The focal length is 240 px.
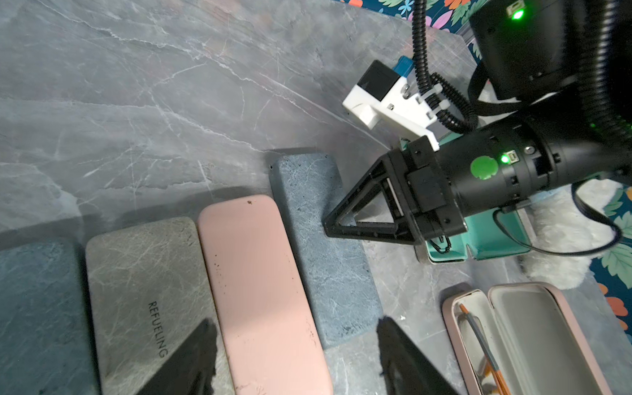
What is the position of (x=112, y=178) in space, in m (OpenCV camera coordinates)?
(-0.170, -0.015, 0.193)

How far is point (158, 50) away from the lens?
250mm

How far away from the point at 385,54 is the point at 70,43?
436 millimetres

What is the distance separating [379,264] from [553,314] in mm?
175

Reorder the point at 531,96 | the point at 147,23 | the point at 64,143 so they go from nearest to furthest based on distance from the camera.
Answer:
1. the point at 531,96
2. the point at 64,143
3. the point at 147,23

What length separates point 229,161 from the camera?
0.794 feet

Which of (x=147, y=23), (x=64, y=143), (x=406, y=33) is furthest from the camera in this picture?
(x=406, y=33)

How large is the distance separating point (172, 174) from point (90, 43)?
15.1cm

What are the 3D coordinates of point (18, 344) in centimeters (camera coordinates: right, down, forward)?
(-15.6, 7.2, 12.2)

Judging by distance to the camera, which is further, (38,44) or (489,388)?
(489,388)

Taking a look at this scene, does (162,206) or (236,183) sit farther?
(236,183)

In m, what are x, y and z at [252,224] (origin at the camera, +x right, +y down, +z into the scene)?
(-0.053, 0.021, 0.198)

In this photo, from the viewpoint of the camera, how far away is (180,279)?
0.533 ft

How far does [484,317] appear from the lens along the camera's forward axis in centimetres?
30.7

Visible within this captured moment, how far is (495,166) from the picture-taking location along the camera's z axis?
0.159 meters

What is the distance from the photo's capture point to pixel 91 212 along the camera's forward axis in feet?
0.592

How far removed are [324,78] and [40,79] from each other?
299 mm

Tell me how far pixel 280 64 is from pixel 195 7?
0.121 metres

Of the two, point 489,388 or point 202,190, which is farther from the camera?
point 489,388

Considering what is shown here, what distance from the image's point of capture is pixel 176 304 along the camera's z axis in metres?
0.157

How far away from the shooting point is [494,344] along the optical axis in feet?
0.979

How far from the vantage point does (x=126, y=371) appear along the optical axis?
0.449 ft

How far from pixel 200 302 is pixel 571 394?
0.357m
